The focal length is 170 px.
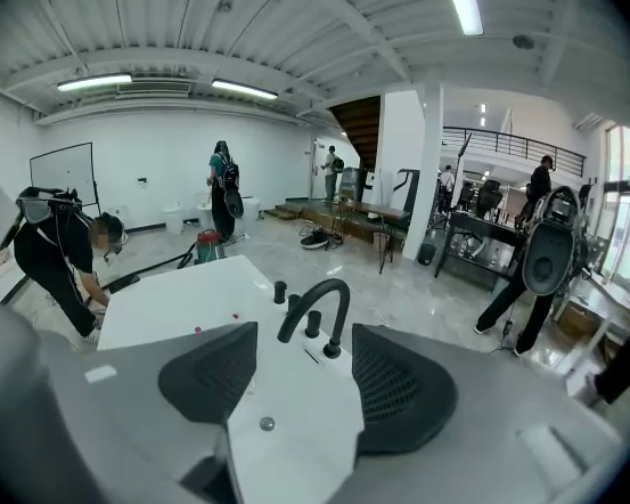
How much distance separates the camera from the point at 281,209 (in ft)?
15.62

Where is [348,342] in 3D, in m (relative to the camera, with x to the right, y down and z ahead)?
(0.252, 0.677, 1.220)

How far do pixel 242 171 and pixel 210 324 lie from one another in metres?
4.19

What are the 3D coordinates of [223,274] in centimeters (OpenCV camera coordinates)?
(-50.9, 13.0, 89.3)

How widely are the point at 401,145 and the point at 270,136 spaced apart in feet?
10.92

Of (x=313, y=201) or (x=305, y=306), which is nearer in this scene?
(x=305, y=306)

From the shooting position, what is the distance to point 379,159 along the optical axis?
2774 mm

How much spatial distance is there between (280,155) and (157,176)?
10.660ft

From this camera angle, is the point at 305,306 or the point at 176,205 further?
the point at 176,205

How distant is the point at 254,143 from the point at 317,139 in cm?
214.5

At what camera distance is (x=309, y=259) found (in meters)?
2.39

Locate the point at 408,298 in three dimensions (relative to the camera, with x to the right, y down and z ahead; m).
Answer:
(0.996, 0.497, 1.724)

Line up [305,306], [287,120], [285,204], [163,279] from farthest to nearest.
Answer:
[285,204] > [287,120] > [163,279] > [305,306]

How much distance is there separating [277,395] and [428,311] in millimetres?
1590

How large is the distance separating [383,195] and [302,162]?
3133mm

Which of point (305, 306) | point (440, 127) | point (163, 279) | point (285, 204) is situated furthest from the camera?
point (285, 204)

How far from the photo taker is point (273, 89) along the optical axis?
2.53 meters

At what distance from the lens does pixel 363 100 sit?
286.2 cm

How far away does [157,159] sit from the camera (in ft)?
8.43

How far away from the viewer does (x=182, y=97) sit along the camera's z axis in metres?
2.09

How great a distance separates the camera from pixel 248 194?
4.32m

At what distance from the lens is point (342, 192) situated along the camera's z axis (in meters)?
4.30

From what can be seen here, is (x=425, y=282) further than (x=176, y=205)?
No
